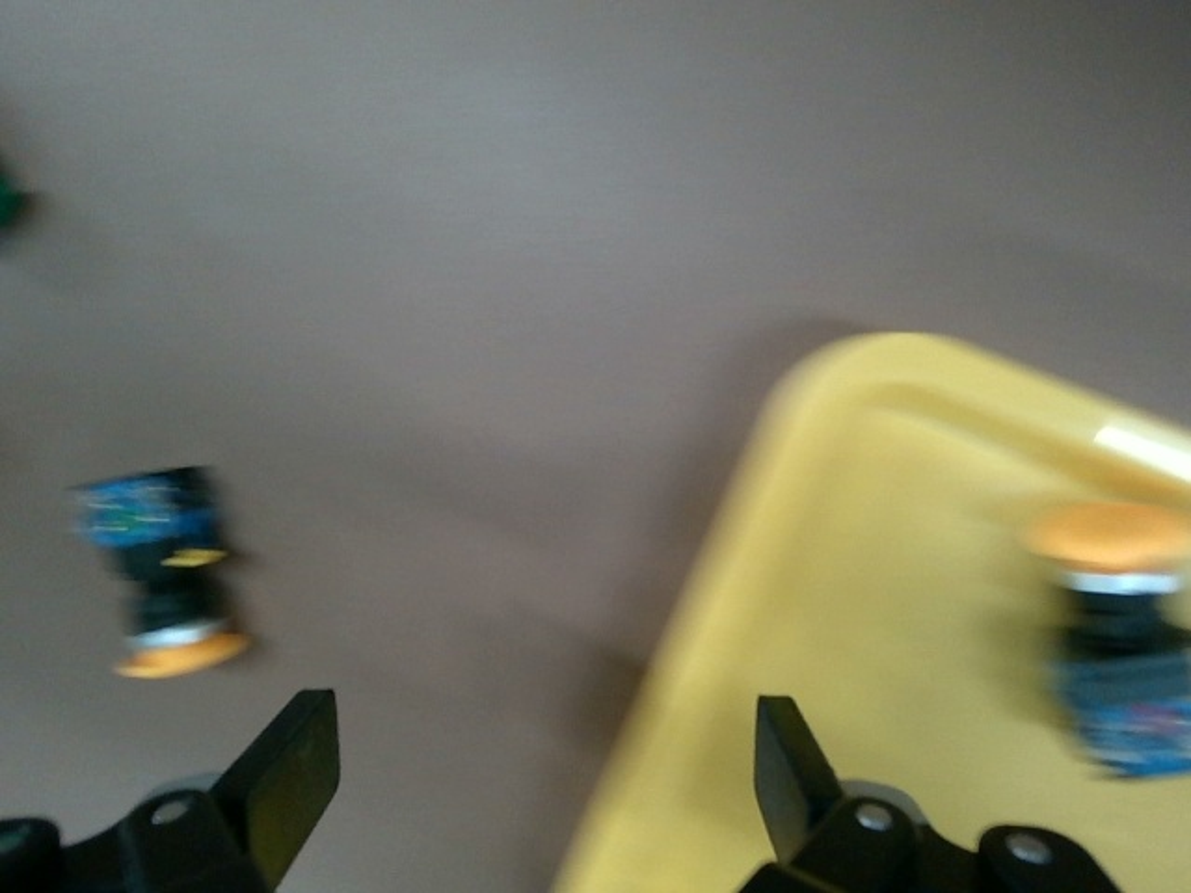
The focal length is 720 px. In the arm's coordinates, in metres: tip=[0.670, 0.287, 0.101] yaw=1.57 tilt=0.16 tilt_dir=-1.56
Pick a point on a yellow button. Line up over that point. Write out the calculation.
Yellow button: at (1117, 613)
Spot straight below the gripper: (613, 577)
Error right in the image ≈ 0.155 m
Error up in the image ≈ 0.003 m
Image right, in the arm's axes = (cos(yaw), sin(yaw)) = (cos(1.57), sin(1.57)) = (0.001, 1.000)
Image up, in the arm's axes = (-sin(yaw), cos(yaw)) = (-1.000, 0.001)
Move = error right * image right + error up * image up = 0.155 * (0.001, 1.000) + 0.003 * (-1.000, 0.001) = (-0.003, 0.155) m
Target = tip + move = (0.670, 0.287) + (-0.003, 0.155) = (0.667, 0.442) m
Distance to move = sqrt((-0.003)^2 + 0.155^2) = 0.155 m
Already lined up (within 0.02 m)? 0.155 >= 0.02, so no
